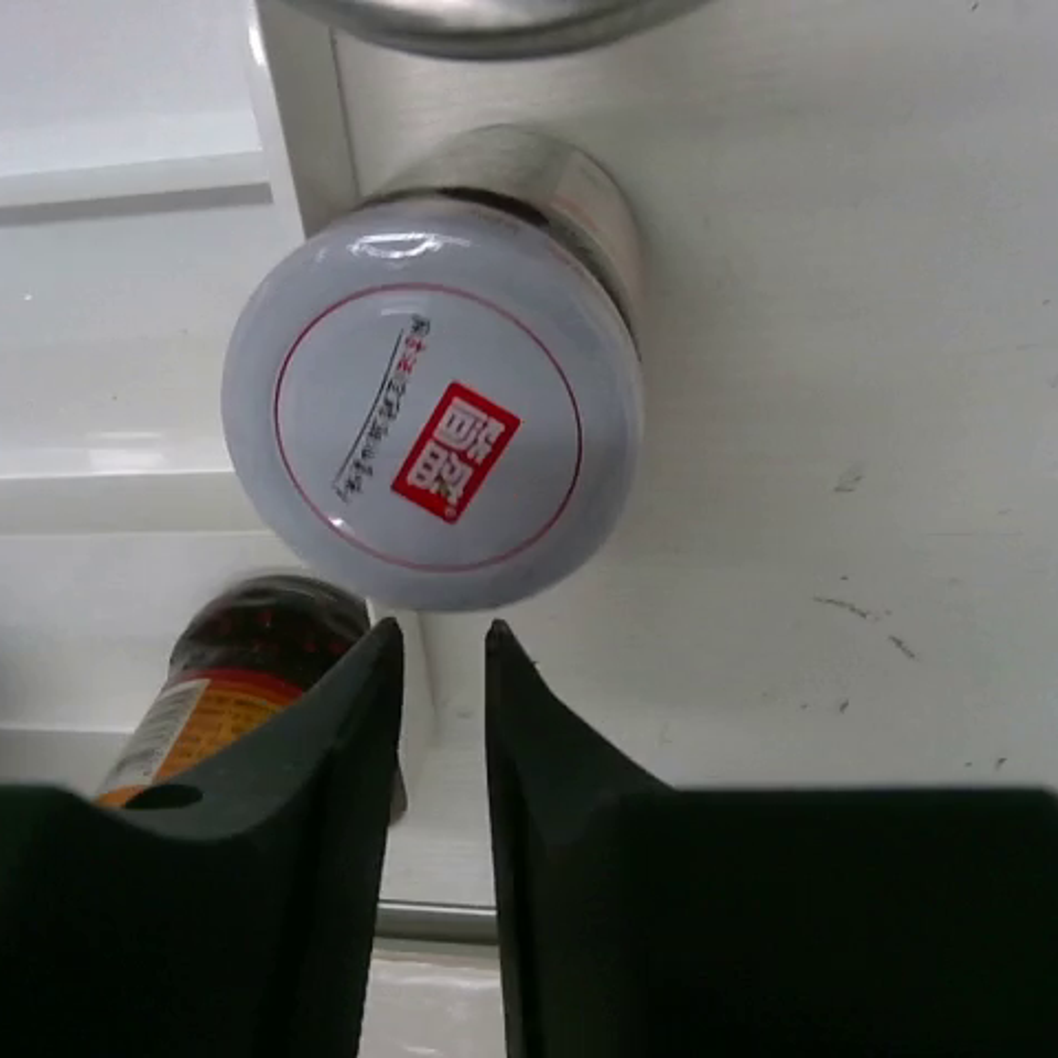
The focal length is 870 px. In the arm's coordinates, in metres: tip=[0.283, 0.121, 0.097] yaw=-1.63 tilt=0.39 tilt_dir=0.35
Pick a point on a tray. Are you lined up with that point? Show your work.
Tray: at (14, 287)
Spot straight below the gripper: (509, 442)
Gap right in the image ≈ -0.125 m
Gap up in the image ≈ 0.036 m
Image right, in the arm's axes = (cos(yaw), sin(yaw)) = (cos(-1.63), sin(-1.63)) = (-0.059, -0.998)
Image up, in the arm's axes = (-sin(yaw), cos(yaw)) = (0.998, -0.059)
Move = gap right × image right + gap up × image up = -0.125 × (-0.059, -0.998) + 0.036 × (0.998, -0.059) = (0.043, 0.123) m
New position = tip + move = (0.283, 0.121) + (0.043, 0.123) = (0.326, 0.244) m
Length of the move = √(0.043² + 0.123²) = 0.130 m
Lined up (within 0.02 m)? 0.130 ≥ 0.02, so no
